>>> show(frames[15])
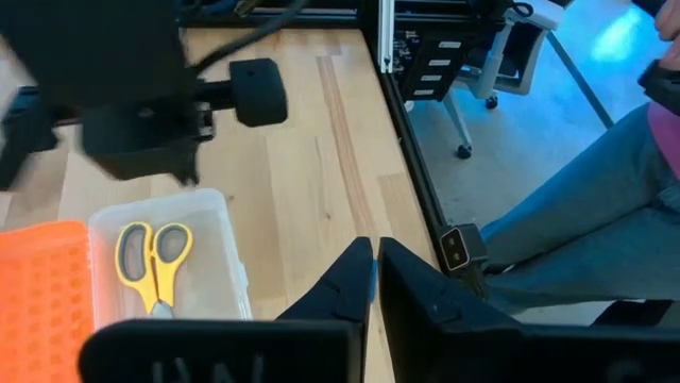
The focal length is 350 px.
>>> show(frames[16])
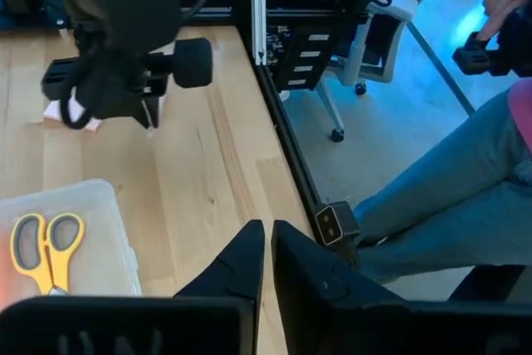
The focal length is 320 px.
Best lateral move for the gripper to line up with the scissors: left.
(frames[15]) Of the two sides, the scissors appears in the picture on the left.
